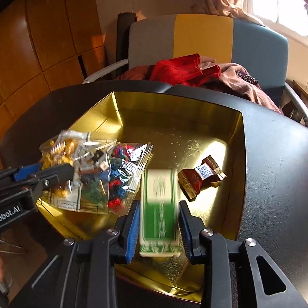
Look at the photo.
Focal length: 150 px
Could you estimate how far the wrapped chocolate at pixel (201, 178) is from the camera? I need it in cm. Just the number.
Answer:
16.5
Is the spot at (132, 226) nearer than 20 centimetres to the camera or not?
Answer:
Yes
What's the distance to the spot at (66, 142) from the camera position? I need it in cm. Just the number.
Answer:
14.1
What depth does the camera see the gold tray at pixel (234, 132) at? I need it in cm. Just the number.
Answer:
24.2
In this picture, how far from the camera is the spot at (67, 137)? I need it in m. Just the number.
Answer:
0.144
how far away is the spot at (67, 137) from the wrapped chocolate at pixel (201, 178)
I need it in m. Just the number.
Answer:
0.162
